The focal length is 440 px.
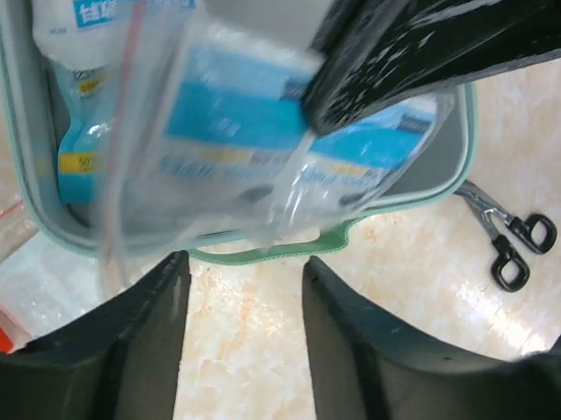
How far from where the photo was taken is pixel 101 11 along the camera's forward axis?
0.773 ft

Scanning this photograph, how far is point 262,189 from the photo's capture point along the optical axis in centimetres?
13.1

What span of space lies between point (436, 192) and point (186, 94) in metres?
0.203

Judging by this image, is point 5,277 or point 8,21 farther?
point 5,277

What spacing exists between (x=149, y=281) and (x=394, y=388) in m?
0.073

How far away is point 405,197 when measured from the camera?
0.261 metres

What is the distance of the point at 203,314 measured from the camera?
0.309 m

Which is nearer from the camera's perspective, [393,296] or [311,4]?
[311,4]

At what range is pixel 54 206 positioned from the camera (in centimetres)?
21.9

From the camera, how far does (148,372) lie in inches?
3.47

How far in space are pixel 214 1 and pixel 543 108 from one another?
0.292 m

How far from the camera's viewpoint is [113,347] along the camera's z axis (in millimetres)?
71

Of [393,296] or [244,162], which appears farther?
[393,296]

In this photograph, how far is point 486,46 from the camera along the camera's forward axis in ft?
0.410

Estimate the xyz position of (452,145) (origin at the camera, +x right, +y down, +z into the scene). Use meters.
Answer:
(0.105, -0.040, 0.281)

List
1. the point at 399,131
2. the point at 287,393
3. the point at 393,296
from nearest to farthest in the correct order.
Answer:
the point at 399,131, the point at 287,393, the point at 393,296

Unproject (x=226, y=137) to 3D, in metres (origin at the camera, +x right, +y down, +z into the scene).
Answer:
(-0.014, -0.019, 0.113)

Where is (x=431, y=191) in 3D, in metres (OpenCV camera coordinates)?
(0.088, -0.011, 0.267)

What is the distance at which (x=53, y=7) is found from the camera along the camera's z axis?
22.5 centimetres

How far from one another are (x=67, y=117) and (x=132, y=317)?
0.676ft

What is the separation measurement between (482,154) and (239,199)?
0.308 m

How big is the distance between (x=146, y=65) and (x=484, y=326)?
14.77 inches

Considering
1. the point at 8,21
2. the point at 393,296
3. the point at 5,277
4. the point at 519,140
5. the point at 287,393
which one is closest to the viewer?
the point at 8,21
